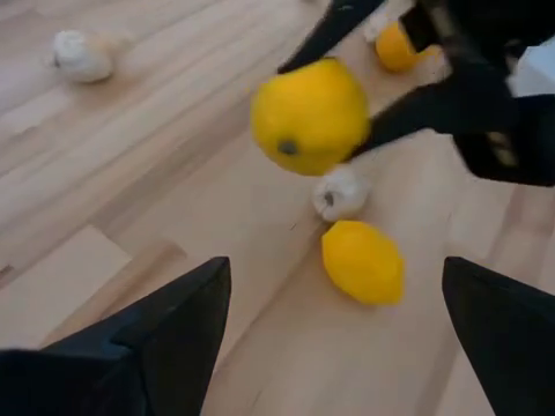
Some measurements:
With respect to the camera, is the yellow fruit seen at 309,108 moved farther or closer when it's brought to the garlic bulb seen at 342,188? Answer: Farther
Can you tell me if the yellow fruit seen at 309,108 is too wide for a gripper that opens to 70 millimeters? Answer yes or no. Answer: No
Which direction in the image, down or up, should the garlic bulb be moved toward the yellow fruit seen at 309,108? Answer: Up
